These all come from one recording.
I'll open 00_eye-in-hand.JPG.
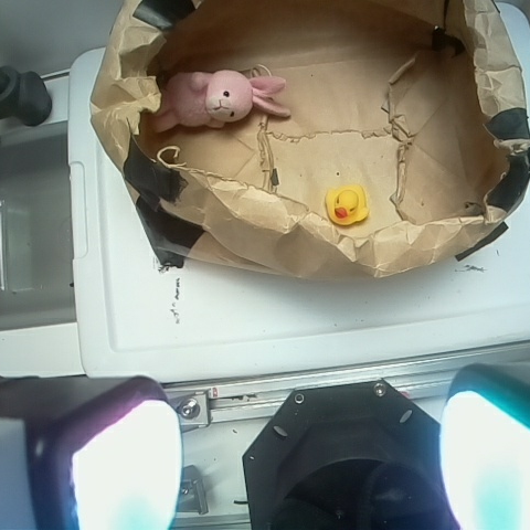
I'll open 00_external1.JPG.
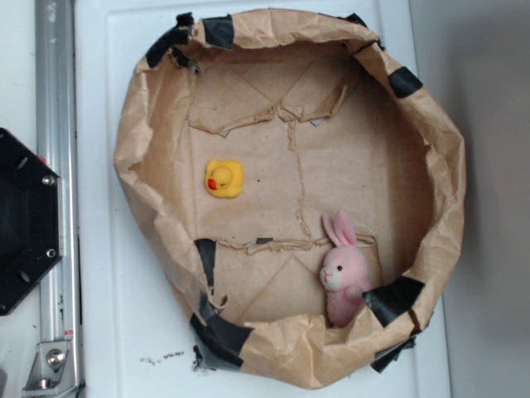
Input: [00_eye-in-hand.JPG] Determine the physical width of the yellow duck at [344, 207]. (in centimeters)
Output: 3.2 cm
